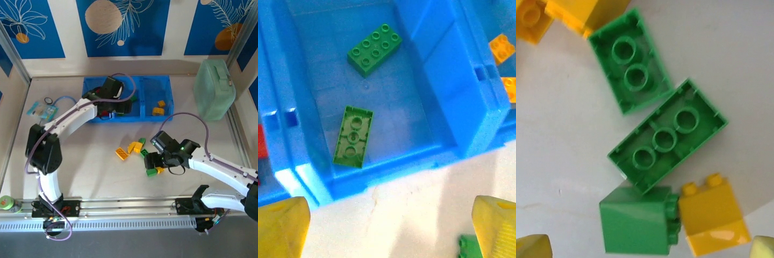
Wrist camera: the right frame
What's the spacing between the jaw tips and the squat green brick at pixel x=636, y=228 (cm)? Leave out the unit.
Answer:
4.9
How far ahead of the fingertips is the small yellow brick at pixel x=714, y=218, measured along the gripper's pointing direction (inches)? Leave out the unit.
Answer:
1.5
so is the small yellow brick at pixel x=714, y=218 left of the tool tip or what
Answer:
No.
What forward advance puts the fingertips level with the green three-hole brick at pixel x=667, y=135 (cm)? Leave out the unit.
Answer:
6.5
